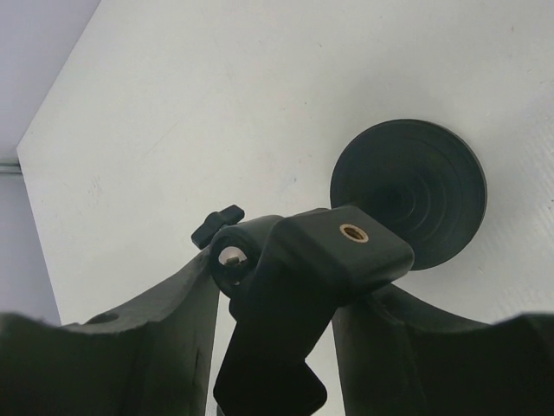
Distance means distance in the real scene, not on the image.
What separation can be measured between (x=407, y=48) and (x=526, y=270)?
18.3 centimetres

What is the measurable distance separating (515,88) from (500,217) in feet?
0.284

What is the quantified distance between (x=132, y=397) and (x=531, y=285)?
256 mm

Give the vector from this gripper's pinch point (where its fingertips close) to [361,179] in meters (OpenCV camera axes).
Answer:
(0.068, -0.044, 0.119)

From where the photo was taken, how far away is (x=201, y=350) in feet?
0.335

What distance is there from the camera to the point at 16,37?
0.505m

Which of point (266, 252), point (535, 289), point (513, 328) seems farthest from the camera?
point (535, 289)

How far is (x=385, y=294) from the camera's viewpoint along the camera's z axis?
3.60 inches

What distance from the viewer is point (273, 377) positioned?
0.114 m

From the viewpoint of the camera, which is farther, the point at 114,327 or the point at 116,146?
the point at 116,146

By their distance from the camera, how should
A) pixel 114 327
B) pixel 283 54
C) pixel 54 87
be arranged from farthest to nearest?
pixel 54 87
pixel 283 54
pixel 114 327

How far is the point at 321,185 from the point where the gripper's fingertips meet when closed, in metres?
0.171

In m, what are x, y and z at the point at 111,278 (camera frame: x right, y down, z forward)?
(-0.266, 0.105, 0.535)

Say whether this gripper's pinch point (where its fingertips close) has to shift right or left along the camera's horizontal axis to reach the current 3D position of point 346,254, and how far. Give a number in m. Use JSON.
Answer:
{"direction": "right", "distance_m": 0.020}

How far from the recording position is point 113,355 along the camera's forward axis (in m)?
0.050

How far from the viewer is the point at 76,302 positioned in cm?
61.4

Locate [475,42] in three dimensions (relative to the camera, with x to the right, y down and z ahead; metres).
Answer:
(0.138, -0.119, 0.233)

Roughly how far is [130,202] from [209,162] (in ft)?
0.568

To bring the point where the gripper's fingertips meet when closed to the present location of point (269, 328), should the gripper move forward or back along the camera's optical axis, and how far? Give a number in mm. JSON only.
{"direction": "back", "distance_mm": 43}

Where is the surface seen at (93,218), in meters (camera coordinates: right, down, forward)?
(-0.305, 0.010, 0.555)

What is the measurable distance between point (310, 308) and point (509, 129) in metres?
0.213

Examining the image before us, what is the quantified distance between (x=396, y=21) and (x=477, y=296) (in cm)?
21.8

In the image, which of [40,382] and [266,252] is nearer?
[40,382]

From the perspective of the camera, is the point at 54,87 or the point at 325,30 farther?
the point at 54,87

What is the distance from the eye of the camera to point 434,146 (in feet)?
0.794

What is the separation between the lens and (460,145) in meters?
0.236

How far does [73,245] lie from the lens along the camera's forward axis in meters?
0.606
